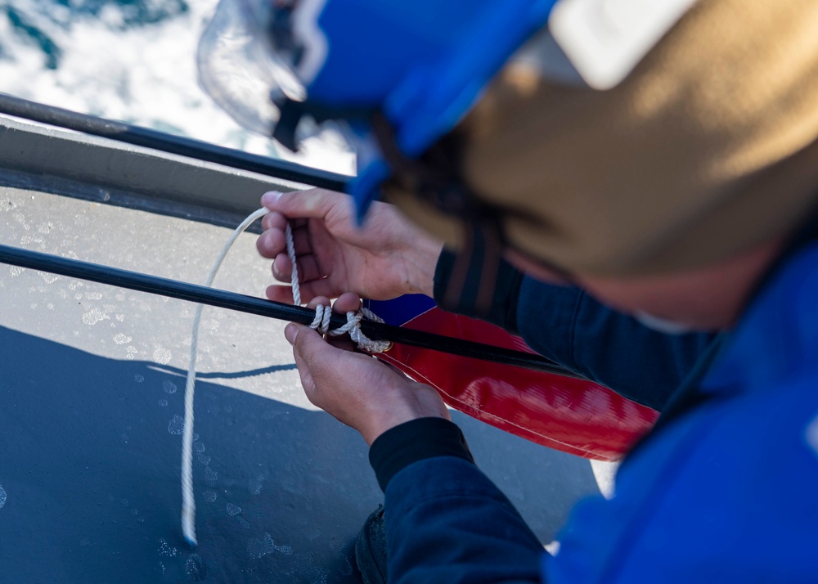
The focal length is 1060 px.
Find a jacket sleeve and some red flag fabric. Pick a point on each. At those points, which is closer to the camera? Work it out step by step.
Jacket sleeve: at (586, 334), depth ≈ 95.7 cm
Red flag fabric: at (514, 388), depth ≈ 109.3 cm
Comparison: 95.7 < 109.3
Answer: jacket sleeve
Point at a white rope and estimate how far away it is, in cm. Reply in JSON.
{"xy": [189, 397], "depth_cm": 100.1}
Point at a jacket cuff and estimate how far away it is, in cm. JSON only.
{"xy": [415, 446], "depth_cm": 87.9}
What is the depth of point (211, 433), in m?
1.114
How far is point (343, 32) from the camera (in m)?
0.602
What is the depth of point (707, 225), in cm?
61.3
